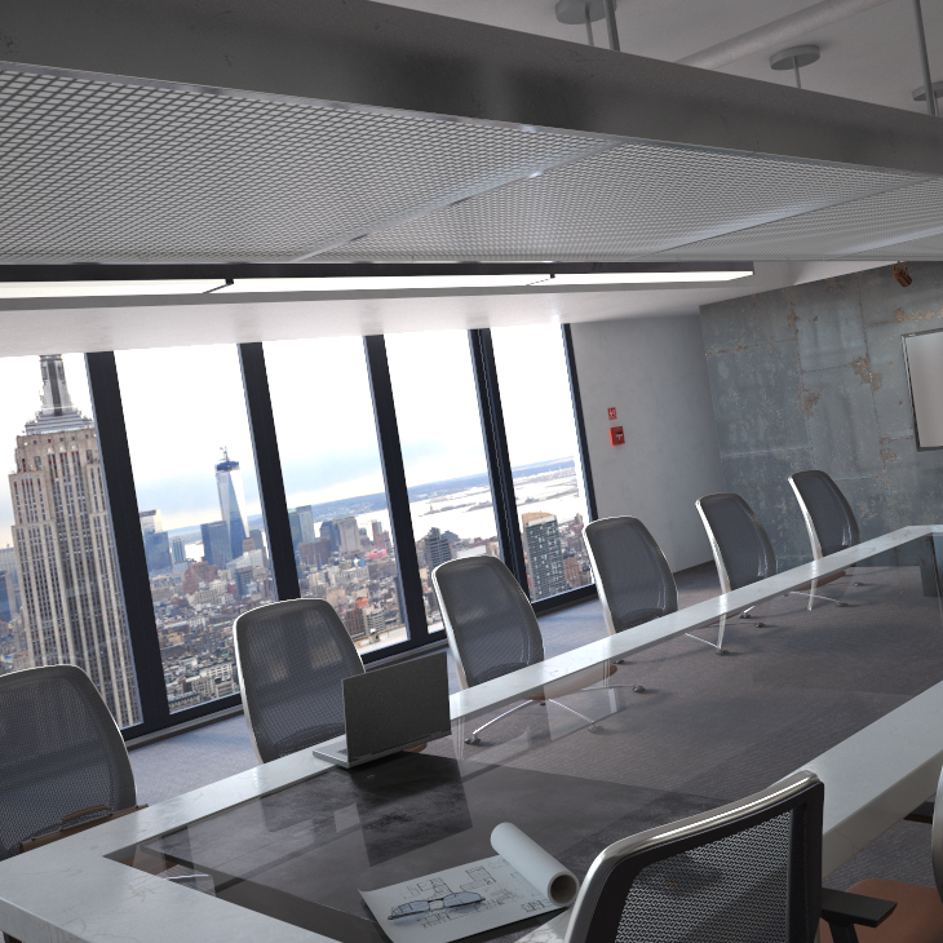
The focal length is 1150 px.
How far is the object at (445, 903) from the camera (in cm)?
229.7
